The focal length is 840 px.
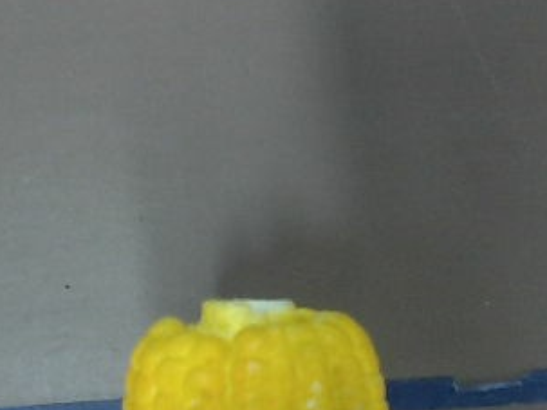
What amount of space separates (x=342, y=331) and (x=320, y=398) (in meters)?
0.015

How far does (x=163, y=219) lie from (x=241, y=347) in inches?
4.07

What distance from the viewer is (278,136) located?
9.96 inches

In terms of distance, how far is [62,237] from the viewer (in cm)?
24.9

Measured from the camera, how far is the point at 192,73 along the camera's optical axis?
25.1cm

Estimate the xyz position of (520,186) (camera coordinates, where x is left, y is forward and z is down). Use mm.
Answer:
(-73, 257, -5)

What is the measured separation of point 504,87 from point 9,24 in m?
0.147

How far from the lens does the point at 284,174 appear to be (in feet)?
0.830

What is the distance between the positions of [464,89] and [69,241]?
12.6 cm

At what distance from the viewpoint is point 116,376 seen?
25.0cm

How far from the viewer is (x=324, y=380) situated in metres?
0.152

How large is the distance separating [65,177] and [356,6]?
0.100 meters

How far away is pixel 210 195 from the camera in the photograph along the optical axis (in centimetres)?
25.2

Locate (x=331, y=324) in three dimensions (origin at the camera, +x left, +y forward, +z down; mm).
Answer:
(-11, 161, 23)

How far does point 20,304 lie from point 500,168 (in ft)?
0.492

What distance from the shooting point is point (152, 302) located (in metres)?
0.251

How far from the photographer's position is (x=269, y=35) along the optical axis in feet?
0.829

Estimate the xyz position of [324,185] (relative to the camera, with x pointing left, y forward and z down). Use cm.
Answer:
(-1.5, 25.4, -0.6)
